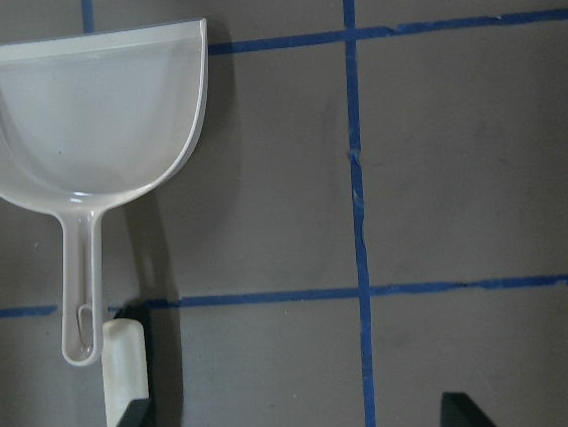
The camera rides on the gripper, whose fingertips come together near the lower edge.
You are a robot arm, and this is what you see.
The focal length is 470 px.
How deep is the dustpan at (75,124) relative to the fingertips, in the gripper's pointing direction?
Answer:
about 12.2 inches
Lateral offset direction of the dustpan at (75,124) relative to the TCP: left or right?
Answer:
left
